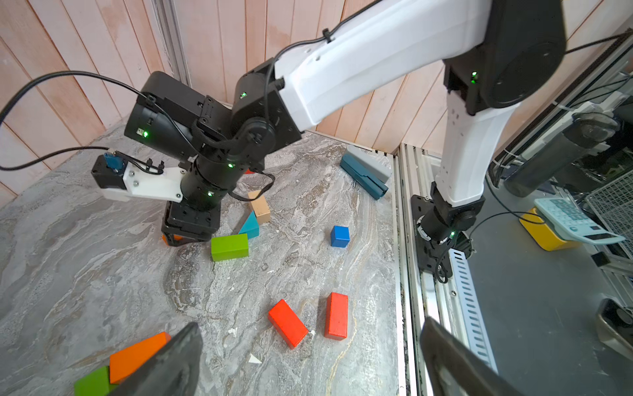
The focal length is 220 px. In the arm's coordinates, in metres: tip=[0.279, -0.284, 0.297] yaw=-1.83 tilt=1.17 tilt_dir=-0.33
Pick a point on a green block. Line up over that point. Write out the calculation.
Green block: at (229, 246)
Spot straight below the gripper: (280, 377)
Error right in the picture ≈ -0.100 m
Error up in the picture ≈ 0.164 m
Picture right, in the arm's axes = (cos(yaw), sin(yaw)) = (cos(-1.83), sin(-1.83)) = (-0.256, -0.967)
Picture up, in the arm's axes = (-sin(yaw), cos(yaw)) = (0.967, -0.256)
Move = error right · picture right + error up · picture up = -0.100 · (-0.256, -0.967) + 0.164 · (0.967, -0.256) = (0.184, 0.055) m
New position = tip + move = (0.279, -0.284) + (0.184, 0.055) = (0.463, -0.229) m
Distance to move = √(0.184² + 0.055²) = 0.192 m
Lined up before the move (within 0.02 m)? 0.192 ≥ 0.02, so no
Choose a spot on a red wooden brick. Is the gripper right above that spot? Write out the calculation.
Red wooden brick: at (288, 325)
Spot straight below the gripper: (280, 377)
Error right in the picture ≈ 0.007 m
Error up in the picture ≈ 0.057 m
Picture right, in the arm's axes = (cos(yaw), sin(yaw)) = (cos(-1.83), sin(-1.83)) = (-0.256, -0.967)
Picture up, in the arm's axes = (-sin(yaw), cos(yaw)) = (0.967, -0.256)
Move = error right · picture right + error up · picture up = 0.007 · (-0.256, -0.967) + 0.057 · (0.967, -0.256) = (0.053, -0.021) m
New position = tip + move = (0.279, -0.284) + (0.053, -0.021) = (0.332, -0.305) m
Distance to move = √(0.053² + (-0.021)²) = 0.057 m
Lined up (within 0.02 m)? 0.057 ≥ 0.02, so no
